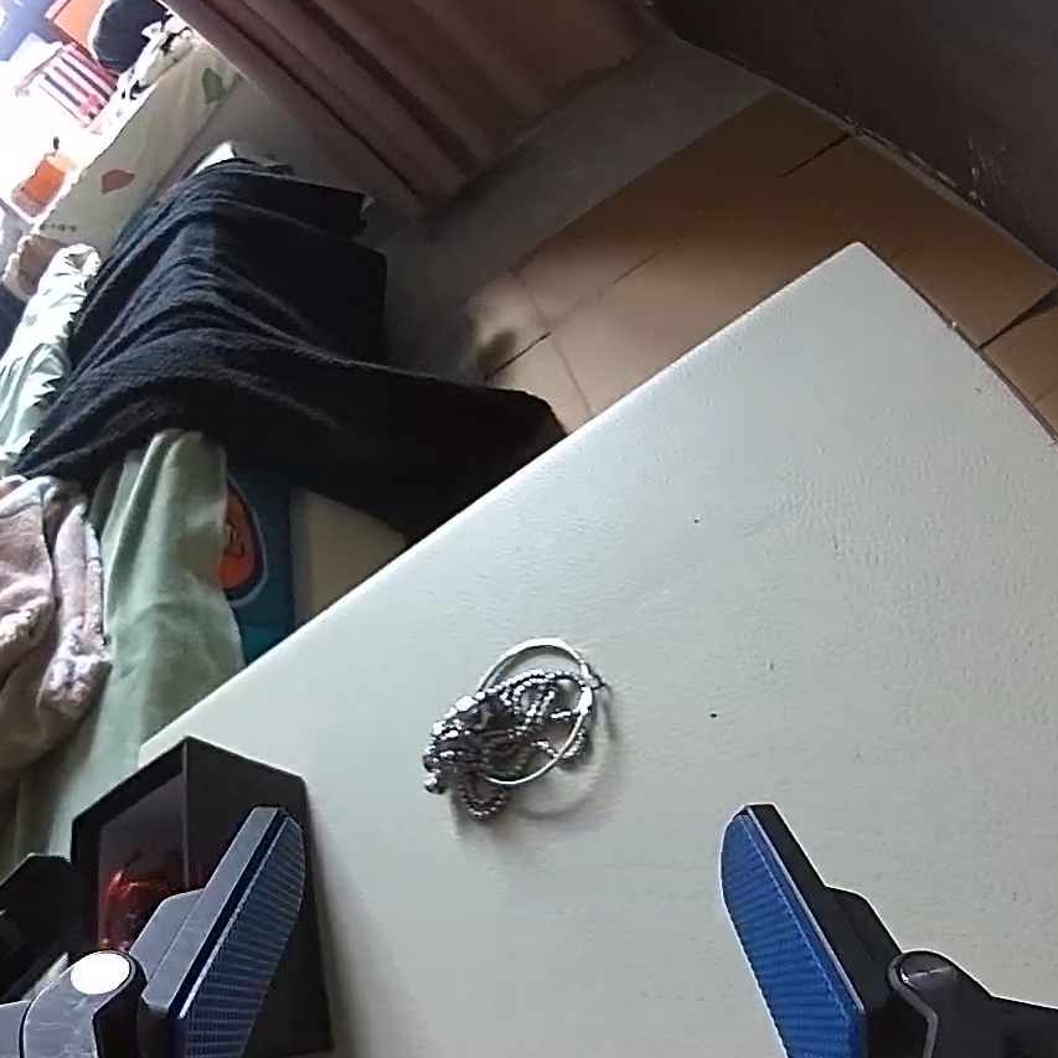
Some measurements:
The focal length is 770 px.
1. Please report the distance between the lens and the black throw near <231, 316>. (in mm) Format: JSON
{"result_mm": 750}
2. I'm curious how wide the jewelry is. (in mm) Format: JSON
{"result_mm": 37}
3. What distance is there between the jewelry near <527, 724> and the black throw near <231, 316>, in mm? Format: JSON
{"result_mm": 701}
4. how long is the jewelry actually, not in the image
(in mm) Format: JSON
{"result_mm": 60}
